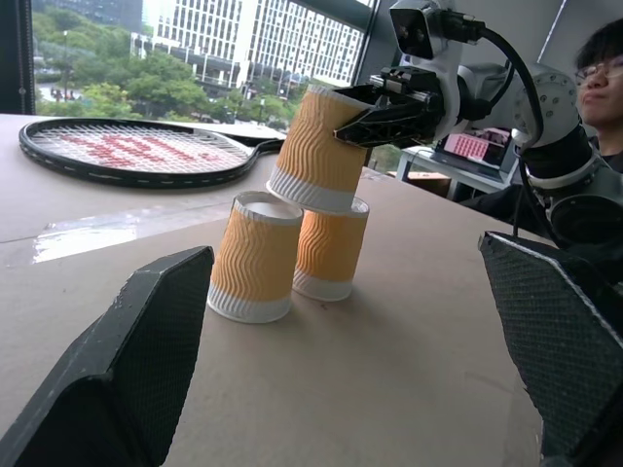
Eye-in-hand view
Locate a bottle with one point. There isn't a bottle in this view.
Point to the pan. This image doesn't seem to have a pan in it.
